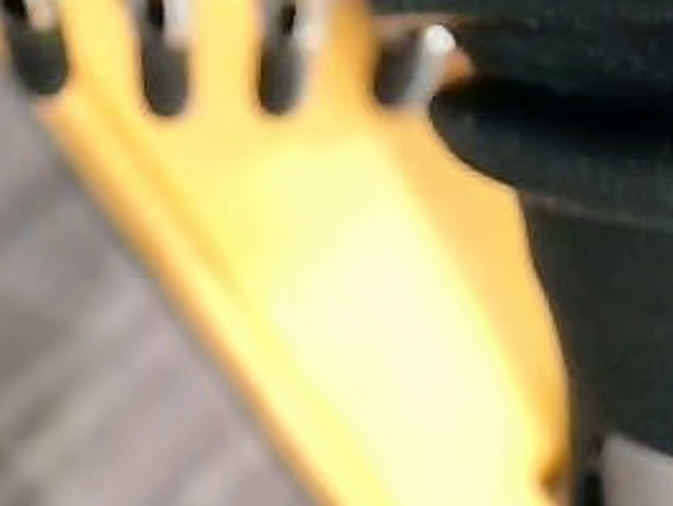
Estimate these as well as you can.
> Of the spot at (196,426) and the spot at (605,24), which lies nearer to the camera?
(a) the spot at (196,426)
(b) the spot at (605,24)
b
> Give me the depth of the spot at (196,340).
(a) 23.5in
(b) 13.2in
a
> Does the spot at (383,74) or the spot at (67,256) sit farther from the camera?
(a) the spot at (67,256)
(b) the spot at (383,74)
a
> I'd like to know which is nearer the camera: the spot at (193,370) or the spot at (595,504).
(a) the spot at (595,504)
(b) the spot at (193,370)
a
